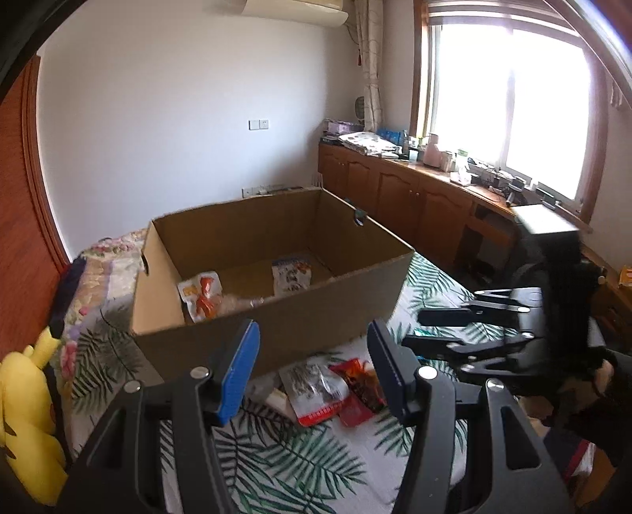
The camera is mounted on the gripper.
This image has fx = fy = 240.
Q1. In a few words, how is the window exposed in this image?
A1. Overexposed, blown out to white

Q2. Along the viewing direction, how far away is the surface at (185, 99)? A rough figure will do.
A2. 1.3 m.

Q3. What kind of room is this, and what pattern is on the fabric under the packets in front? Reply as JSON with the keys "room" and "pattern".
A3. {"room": "bedroom", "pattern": "green leaves on white"}

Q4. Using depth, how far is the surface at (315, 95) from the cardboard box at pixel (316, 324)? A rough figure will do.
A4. 2.2 m.

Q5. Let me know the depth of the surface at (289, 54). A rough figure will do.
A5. 1.5 m.

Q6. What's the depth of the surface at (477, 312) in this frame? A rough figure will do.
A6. 0.2 m.

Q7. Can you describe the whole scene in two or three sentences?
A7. An open cardboard box with a few packaged items inside sits on a bed, with more packets lying in front of it. Black gripper jaws reach in from the bottom of the view, another gripper-like device is on the right, and a yellow plush toy is at the left edge. Behind the bed are a pale wall, wooden cabinets and a bright window.

